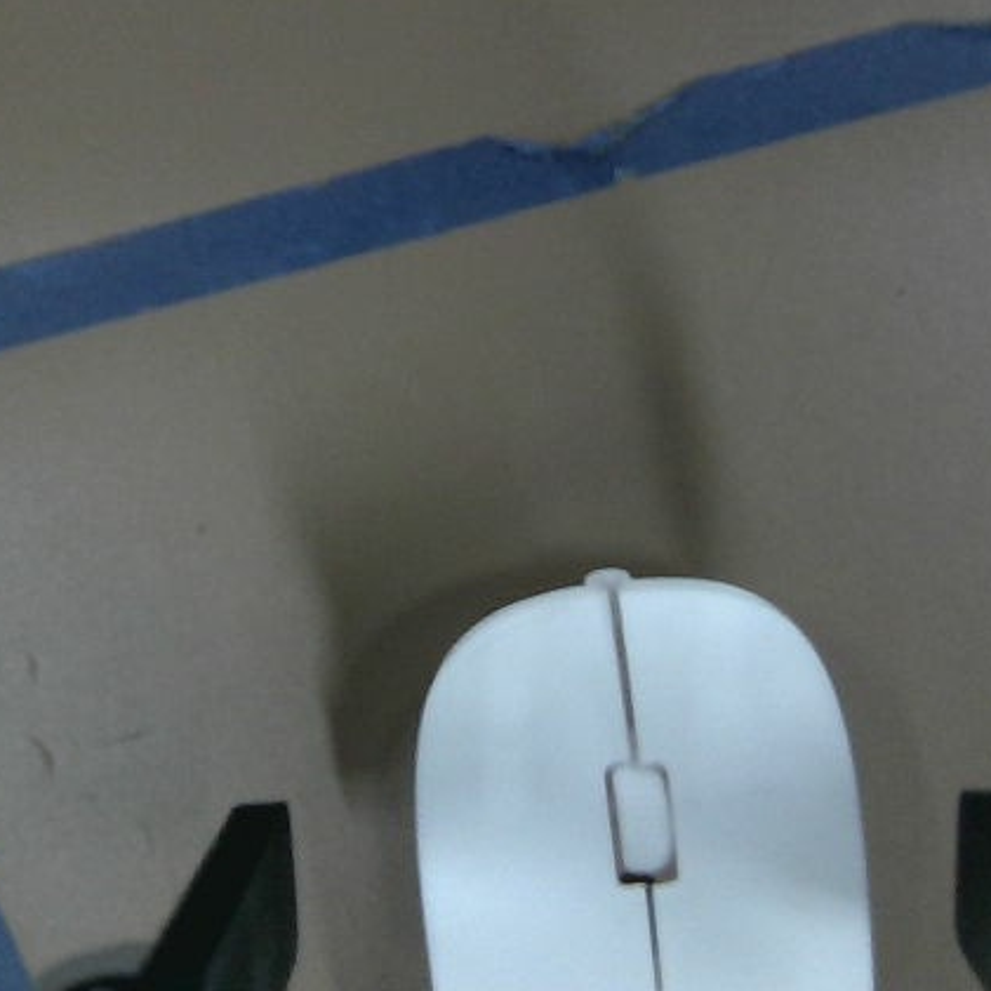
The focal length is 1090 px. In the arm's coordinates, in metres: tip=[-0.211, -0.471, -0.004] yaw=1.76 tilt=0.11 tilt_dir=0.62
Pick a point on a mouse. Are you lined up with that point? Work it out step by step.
Mouse: pixel (639, 808)
Where the gripper would land: (619, 827)
Error right in the picture ≈ 0.000 m
Error up in the picture ≈ 0.014 m
Picture right, in the arm's axes = (cos(yaw), sin(yaw)) = (cos(1.76), sin(1.76)) = (-0.188, 0.982)
Picture up, in the arm's axes = (-sin(yaw), cos(yaw)) = (-0.982, -0.188)
Move = error right * picture right + error up * picture up = 0.000 * (-0.188, 0.982) + 0.014 * (-0.982, -0.188) = (-0.014, -0.003) m
Target = tip + move = (-0.211, -0.471) + (-0.014, -0.003) = (-0.225, -0.474) m
Length of the move = sqrt((-0.014)^2 + (-0.003)^2) = 0.014 m
Lined up (within 0.02 m)? 0.014 < 0.02, so yes
